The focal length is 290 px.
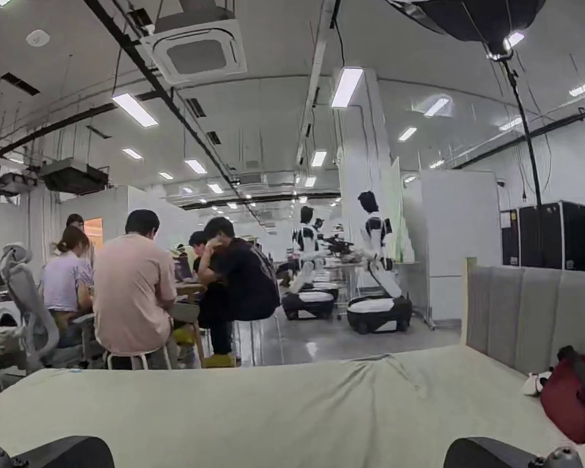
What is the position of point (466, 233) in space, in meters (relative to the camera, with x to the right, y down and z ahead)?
(1.872, -0.086, 2.834)

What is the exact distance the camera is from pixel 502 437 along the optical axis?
16.34 inches

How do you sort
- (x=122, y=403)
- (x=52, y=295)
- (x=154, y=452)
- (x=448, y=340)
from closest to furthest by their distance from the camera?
(x=154, y=452) → (x=122, y=403) → (x=52, y=295) → (x=448, y=340)

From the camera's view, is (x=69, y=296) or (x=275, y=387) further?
(x=69, y=296)

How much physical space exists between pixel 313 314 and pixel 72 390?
2.882 m

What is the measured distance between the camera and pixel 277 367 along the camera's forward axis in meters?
0.947

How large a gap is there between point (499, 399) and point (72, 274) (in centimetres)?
209.0

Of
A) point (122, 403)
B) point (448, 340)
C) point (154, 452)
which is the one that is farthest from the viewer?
point (448, 340)

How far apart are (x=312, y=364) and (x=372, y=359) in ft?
0.712

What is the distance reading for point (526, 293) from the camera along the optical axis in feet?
2.430

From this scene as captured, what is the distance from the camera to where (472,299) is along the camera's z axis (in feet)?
3.304

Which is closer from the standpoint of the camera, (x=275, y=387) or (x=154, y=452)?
(x=154, y=452)

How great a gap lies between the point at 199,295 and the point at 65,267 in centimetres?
92.6

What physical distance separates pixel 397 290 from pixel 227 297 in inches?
74.33

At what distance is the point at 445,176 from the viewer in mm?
2921

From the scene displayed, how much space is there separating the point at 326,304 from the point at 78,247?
2624mm

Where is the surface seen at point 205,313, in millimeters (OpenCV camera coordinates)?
(-625, 552, 1952)

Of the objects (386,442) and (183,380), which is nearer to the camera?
(386,442)

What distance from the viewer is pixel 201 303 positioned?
76.90 inches

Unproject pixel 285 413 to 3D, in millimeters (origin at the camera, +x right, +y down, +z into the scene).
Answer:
(-17, 453, 645)

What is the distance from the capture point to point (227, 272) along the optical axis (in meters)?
1.852

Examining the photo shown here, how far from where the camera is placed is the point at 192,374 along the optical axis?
915 millimetres

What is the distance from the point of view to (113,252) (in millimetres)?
1371
